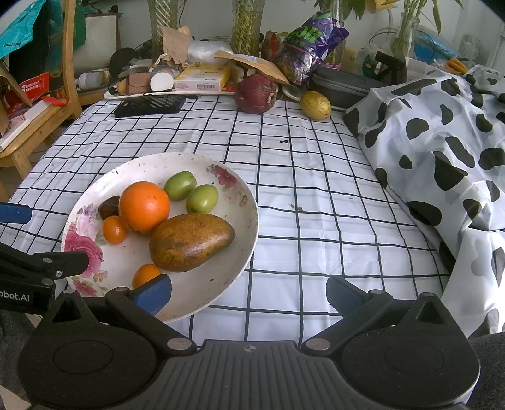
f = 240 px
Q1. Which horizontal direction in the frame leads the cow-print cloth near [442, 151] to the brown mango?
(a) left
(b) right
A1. (a)

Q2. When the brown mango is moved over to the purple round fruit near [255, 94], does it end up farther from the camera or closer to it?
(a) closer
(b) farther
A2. (b)

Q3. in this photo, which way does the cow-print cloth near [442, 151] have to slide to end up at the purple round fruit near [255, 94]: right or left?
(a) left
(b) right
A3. (a)

